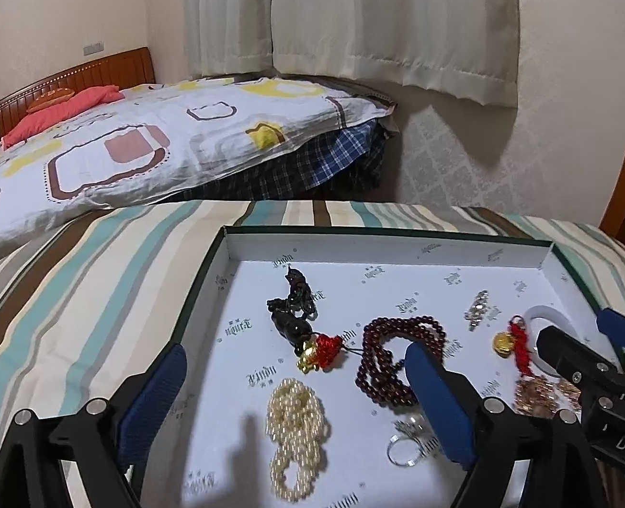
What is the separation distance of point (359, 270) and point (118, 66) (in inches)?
101.95

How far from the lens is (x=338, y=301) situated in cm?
21.6

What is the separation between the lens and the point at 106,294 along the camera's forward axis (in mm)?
208

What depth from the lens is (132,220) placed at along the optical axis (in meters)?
0.318

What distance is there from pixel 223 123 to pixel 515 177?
760 millimetres

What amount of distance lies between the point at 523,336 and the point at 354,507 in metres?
0.165

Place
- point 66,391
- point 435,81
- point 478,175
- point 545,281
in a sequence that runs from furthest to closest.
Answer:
point 478,175, point 435,81, point 545,281, point 66,391

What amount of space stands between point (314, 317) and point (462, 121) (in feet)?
2.526

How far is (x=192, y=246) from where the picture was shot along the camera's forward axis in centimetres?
26.5

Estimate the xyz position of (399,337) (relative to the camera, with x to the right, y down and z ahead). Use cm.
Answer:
(6.0, 5.6, 19.0)

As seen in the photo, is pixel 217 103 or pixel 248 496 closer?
pixel 248 496

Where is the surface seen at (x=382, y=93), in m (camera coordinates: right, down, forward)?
(0.226, -0.509, 0.818)

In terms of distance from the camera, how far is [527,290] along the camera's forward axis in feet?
0.737

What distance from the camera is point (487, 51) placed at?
1.535 feet

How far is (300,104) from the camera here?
684mm

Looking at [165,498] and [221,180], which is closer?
[165,498]

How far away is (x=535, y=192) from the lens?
2.060 feet

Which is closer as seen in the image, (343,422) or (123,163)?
(343,422)

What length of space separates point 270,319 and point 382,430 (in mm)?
105

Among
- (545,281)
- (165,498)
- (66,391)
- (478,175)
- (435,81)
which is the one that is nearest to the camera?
(165,498)

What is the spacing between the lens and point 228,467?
4.63 inches

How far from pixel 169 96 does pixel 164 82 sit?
1339mm

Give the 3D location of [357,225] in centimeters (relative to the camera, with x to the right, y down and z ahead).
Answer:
(4.5, -2.9, 28.8)
